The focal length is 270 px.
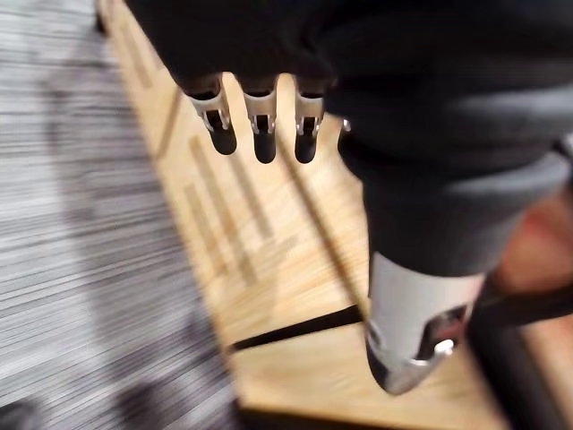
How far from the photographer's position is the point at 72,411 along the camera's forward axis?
0.50 meters

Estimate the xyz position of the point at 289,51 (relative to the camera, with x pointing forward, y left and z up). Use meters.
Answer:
(0.064, 0.001, 0.040)

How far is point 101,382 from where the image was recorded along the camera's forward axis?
54.7cm

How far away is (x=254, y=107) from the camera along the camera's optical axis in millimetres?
154

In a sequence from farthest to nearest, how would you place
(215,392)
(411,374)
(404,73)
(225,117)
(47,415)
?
(215,392) > (47,415) > (225,117) > (411,374) > (404,73)

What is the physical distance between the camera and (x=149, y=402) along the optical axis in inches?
22.47

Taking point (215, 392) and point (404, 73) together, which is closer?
point (404, 73)

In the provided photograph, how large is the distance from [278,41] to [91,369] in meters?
0.72

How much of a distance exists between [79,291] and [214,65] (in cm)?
73.4

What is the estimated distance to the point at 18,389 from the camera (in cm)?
48.0

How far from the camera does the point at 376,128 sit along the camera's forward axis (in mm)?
57

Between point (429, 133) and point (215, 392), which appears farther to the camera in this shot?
point (215, 392)

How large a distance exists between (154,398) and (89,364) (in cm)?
15.0

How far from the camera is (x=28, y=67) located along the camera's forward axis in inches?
31.97

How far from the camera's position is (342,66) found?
0.181ft

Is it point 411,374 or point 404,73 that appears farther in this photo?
point 411,374

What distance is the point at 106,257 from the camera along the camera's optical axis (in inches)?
26.63

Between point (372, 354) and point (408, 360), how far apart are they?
1.3cm

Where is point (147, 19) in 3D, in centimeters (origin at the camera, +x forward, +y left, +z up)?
(6.8, 3.7, 5.1)

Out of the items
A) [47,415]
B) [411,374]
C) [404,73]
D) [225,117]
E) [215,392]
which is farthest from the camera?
[215,392]

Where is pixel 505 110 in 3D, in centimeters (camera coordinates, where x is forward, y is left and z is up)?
(4.5, -3.5, 1.9)

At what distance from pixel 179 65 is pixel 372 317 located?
0.318 feet

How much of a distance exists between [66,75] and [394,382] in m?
1.20
